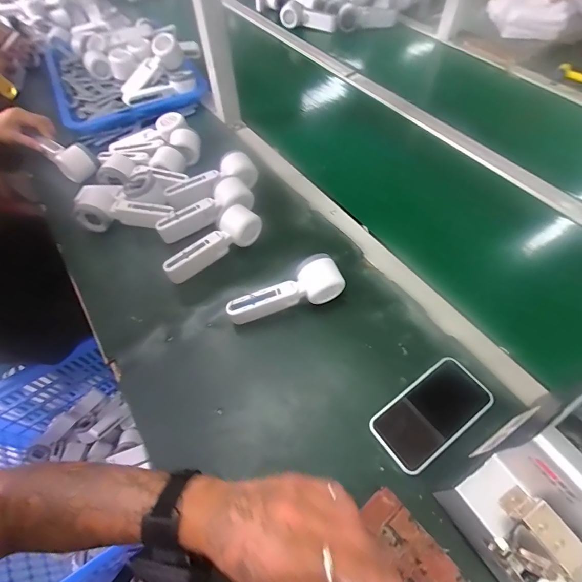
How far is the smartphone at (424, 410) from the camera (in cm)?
42.5
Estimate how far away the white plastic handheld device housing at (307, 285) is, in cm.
50.2
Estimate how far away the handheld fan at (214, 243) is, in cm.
55.9
